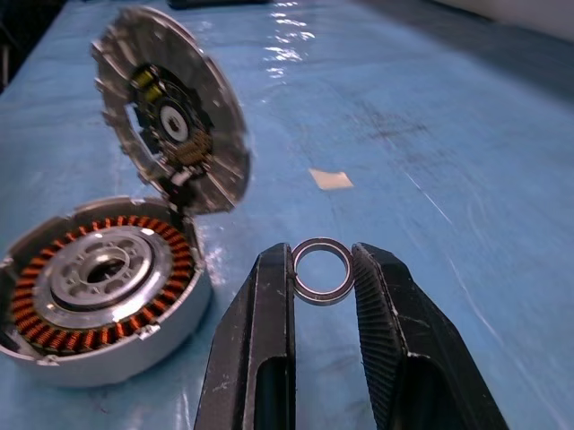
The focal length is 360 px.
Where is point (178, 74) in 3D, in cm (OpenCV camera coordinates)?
(-4.0, -5.5, 13.5)

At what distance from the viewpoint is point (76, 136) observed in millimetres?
324

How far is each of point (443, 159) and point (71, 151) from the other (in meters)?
0.316

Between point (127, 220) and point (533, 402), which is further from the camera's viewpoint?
point (127, 220)

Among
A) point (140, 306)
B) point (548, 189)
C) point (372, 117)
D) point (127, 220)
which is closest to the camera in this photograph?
point (140, 306)

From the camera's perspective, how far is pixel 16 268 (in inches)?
6.32

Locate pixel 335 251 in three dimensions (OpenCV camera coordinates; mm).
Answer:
(17, 11, 111)

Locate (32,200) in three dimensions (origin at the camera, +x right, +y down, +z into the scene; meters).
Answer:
(-0.180, -0.012, 0.254)

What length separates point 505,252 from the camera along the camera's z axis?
0.215 meters

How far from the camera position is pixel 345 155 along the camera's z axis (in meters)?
0.294

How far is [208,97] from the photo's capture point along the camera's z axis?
0.132 m

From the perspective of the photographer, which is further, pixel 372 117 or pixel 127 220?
pixel 372 117

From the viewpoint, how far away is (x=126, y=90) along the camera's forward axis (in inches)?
6.28

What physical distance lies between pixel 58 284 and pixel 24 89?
1.226ft

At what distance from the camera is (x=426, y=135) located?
0.322 metres

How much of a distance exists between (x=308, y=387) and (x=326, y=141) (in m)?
0.212

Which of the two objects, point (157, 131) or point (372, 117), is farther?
point (372, 117)

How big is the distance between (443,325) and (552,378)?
0.139 metres

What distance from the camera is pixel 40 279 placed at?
15.7 centimetres

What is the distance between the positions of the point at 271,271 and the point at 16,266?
0.143m

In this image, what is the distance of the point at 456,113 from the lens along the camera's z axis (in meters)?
0.359

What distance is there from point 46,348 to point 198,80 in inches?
4.61

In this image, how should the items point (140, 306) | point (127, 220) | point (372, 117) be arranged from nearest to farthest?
point (140, 306), point (127, 220), point (372, 117)
